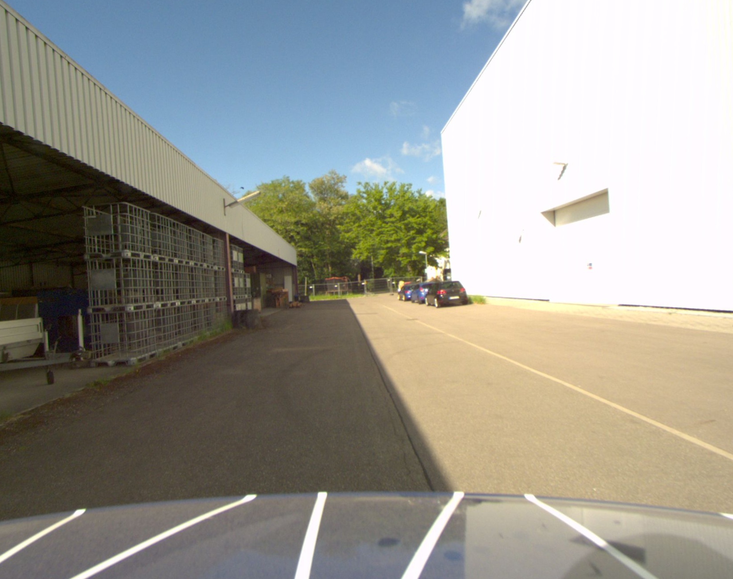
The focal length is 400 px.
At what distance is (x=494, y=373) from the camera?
24.9 ft

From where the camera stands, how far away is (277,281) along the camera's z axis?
138 ft

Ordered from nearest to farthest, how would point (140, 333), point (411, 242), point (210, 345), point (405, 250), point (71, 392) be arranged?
point (71, 392) → point (140, 333) → point (210, 345) → point (405, 250) → point (411, 242)

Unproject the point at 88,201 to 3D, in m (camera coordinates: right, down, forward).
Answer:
(-8.76, -2.77, 11.76)

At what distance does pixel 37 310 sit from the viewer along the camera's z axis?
384 inches

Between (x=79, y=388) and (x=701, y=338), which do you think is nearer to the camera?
(x=79, y=388)

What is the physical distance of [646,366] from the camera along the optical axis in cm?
739

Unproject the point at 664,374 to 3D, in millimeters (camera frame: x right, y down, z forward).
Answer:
(4526, 1320, 6784)

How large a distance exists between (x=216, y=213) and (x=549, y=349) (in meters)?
11.5

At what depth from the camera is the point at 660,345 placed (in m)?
9.11

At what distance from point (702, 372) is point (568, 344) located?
3.20 metres

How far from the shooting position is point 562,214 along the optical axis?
2010 centimetres

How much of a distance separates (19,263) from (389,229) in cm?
3855

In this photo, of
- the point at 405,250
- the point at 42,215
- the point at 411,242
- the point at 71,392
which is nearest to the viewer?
the point at 71,392

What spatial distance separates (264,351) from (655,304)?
484 inches

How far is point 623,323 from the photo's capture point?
40.5 feet

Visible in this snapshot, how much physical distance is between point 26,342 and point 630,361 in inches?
439

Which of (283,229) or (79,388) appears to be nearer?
(79,388)

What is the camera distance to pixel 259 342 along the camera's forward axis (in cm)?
1244

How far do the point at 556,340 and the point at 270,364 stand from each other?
7001 millimetres

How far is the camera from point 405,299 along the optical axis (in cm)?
3358

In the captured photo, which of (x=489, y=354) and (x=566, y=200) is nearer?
(x=489, y=354)

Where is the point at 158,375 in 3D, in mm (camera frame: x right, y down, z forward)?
(-4251, 1748, 7752)
